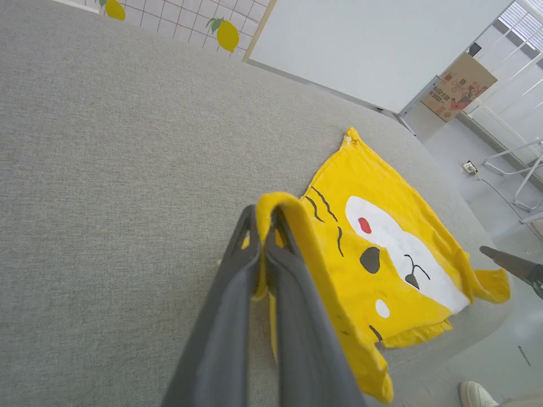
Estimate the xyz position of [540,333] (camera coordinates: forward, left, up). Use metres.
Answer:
(1.169, -1.114, -0.539)

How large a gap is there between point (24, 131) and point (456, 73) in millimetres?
2987

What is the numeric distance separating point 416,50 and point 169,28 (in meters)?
1.181

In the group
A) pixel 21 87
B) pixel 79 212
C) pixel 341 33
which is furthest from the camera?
pixel 341 33

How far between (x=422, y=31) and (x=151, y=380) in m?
1.620

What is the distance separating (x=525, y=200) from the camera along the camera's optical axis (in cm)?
231.2

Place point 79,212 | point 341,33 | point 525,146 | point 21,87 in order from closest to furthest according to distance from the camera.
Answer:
1. point 79,212
2. point 21,87
3. point 341,33
4. point 525,146

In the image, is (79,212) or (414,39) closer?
(79,212)

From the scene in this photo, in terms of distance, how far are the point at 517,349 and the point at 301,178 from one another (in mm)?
1223

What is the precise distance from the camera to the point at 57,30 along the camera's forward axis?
270 mm

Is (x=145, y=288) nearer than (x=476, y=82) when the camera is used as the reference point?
Yes

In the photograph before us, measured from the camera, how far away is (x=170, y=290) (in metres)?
0.198

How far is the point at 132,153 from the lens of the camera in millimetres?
231

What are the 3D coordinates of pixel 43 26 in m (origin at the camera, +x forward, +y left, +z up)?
(0.262, 0.243, 0.189)

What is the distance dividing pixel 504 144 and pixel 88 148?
3841mm

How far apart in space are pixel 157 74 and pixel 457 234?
54.9 cm

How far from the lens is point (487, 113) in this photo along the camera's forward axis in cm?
293.0

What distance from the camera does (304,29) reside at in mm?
1102

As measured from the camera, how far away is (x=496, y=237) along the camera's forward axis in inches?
64.29

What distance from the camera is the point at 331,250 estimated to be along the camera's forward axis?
0.276 metres

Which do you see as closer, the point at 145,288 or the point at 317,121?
the point at 145,288

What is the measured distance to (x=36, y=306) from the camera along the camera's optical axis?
0.154m

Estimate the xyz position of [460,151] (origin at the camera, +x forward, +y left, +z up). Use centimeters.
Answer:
(227.2, -151.2, 42.2)
